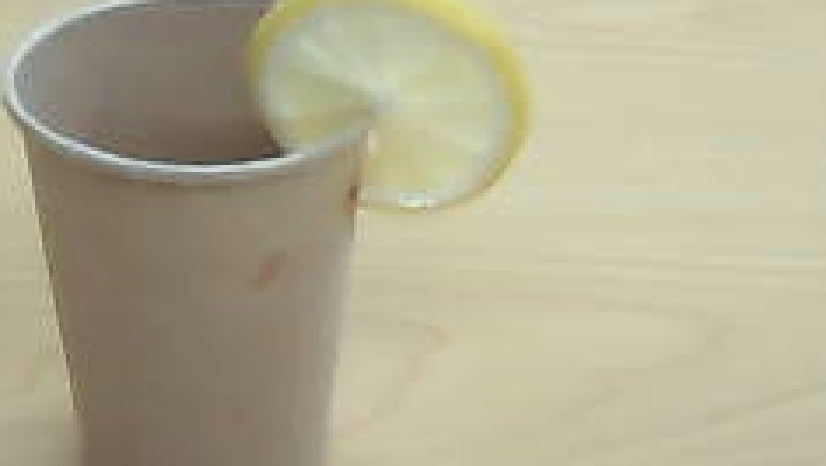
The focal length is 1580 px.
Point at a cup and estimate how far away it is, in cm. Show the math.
Pixel: (197, 240)
Edge pixels: (52, 289), (350, 225)
Apparent size = √((350 − 52)² + (289 − 225)²) = 305 px
True size ≈ 6.0 cm
Depth = focal length × true size / apparent size = 1580 × 6.0 / 305 = 31.1 cm
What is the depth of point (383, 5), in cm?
28.6
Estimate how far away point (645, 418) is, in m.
0.37
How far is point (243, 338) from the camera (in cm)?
30.4
